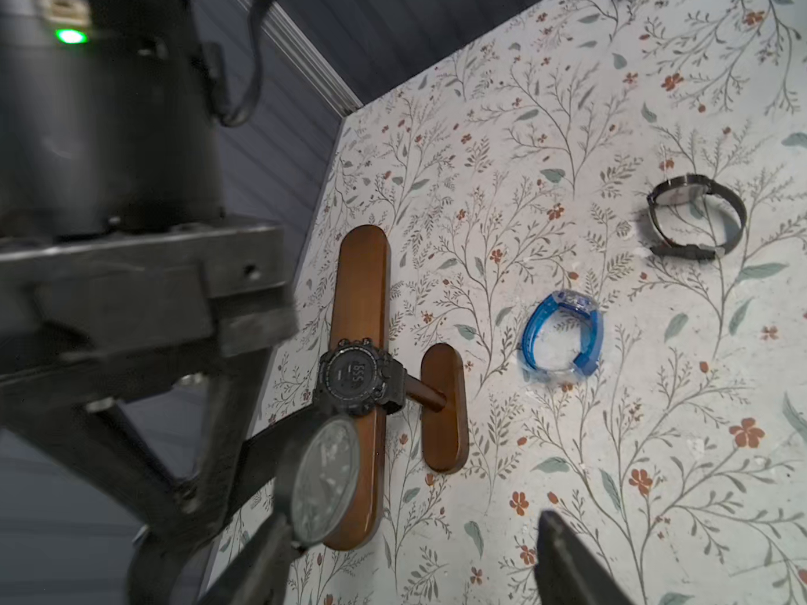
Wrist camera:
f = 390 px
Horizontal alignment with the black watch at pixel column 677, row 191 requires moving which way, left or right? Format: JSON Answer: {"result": "right"}
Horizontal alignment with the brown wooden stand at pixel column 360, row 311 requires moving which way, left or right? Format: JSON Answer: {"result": "left"}
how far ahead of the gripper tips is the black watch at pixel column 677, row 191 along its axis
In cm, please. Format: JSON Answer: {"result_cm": 28.0}
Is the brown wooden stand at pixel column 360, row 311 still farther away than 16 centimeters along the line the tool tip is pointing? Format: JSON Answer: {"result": true}
